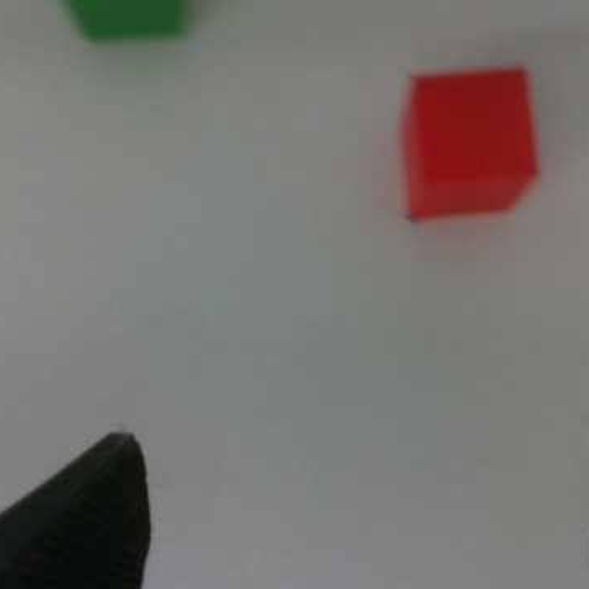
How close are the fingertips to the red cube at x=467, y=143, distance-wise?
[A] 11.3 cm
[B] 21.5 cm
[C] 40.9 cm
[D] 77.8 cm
[B] 21.5 cm

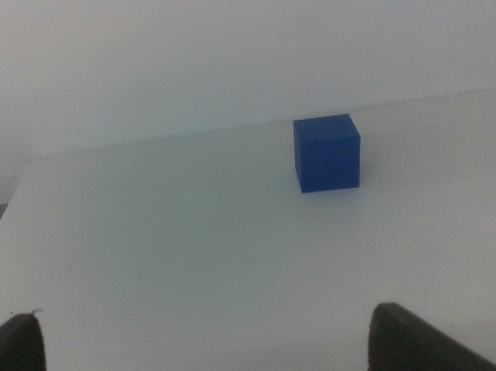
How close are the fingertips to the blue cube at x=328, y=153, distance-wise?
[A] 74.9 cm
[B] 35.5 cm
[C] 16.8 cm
[B] 35.5 cm

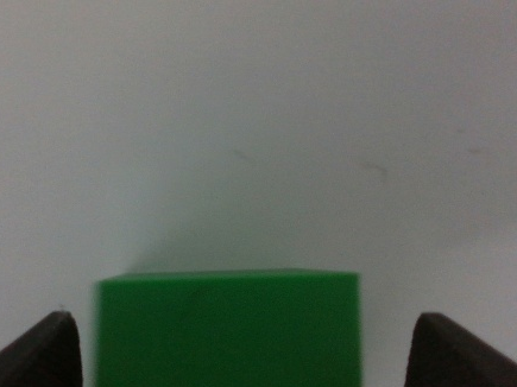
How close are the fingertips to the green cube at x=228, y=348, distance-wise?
1.4 cm

